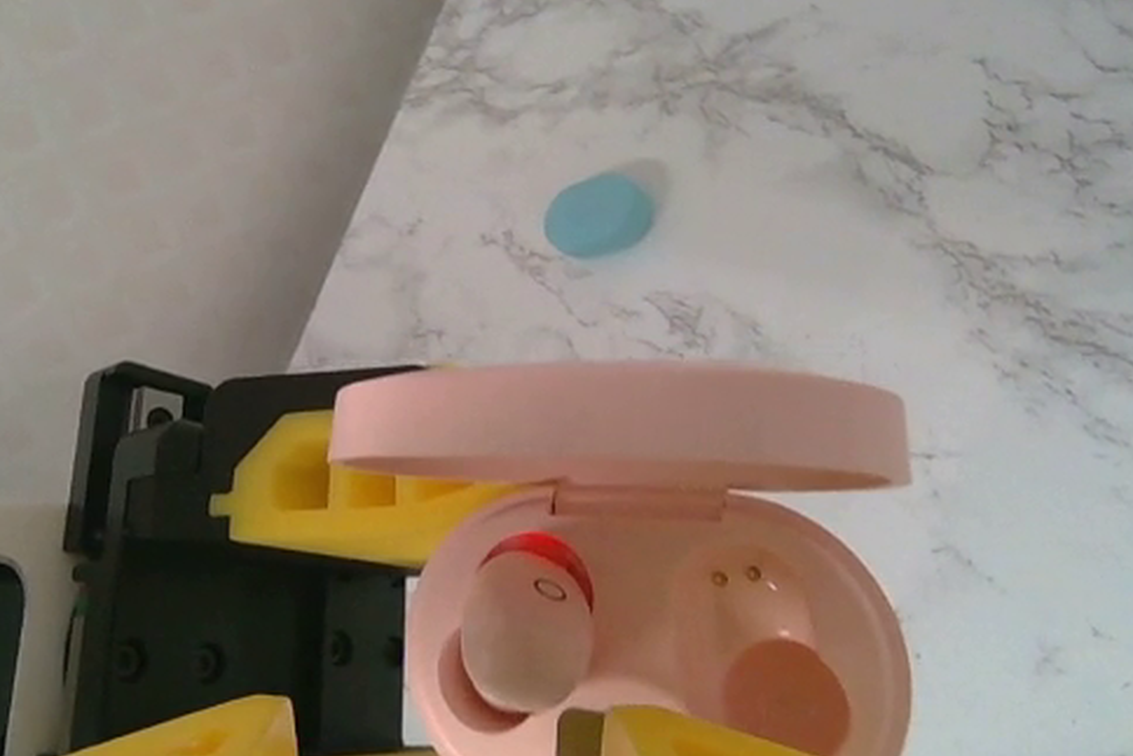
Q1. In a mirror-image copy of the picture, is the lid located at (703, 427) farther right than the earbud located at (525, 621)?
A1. no

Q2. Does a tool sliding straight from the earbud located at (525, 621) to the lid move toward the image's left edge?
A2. no

